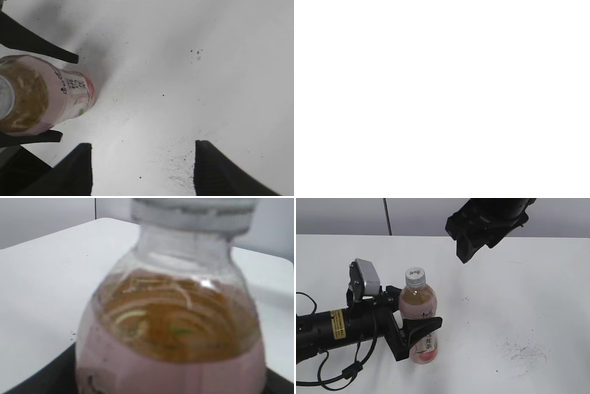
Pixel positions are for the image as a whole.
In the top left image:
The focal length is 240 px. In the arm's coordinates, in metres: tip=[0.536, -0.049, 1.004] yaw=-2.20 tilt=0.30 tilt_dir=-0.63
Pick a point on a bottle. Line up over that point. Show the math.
Bottle: at (42, 94)
Going straight down, the gripper lands at: (142, 107)
Gap right in the image ≈ -0.073 m
Gap up in the image ≈ 0.030 m
Image right, in the arm's axes = (cos(yaw), sin(yaw)) = (cos(-2.20), sin(-2.20)) = (-0.589, -0.808)
Image up, in the arm's axes = (-sin(yaw), cos(yaw)) = (0.808, -0.589)
Move = gap right × image right + gap up × image up = -0.073 × (-0.589, -0.808) + 0.030 × (0.808, -0.589) = (0.067, 0.041) m
Goal = tip + move = (0.536, -0.049) + (0.067, 0.041) = (0.603, -0.008) m
Length of the move = √(0.067² + 0.041²) = 0.079 m
Lined up before moving (within 0.02 m)? 0.079 ≥ 0.02, so no
